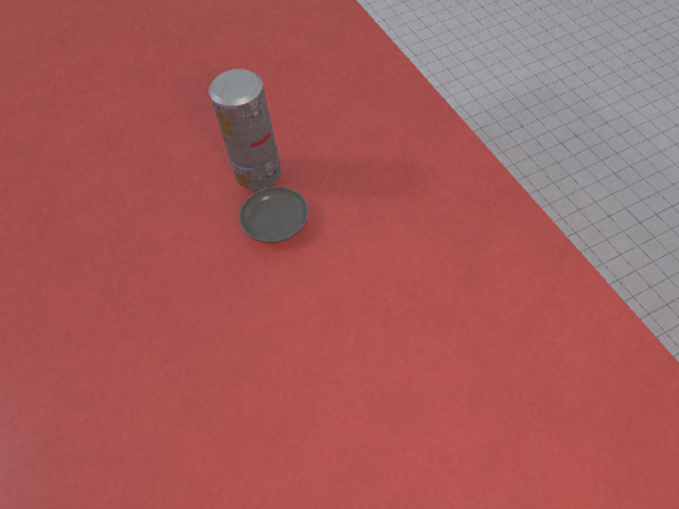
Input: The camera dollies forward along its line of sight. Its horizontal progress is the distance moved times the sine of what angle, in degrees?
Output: 35°
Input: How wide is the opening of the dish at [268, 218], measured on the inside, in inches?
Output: 3 inches
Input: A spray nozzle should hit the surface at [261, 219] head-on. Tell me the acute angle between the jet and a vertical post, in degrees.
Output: 0°
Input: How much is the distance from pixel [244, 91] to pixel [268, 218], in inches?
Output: 6 inches
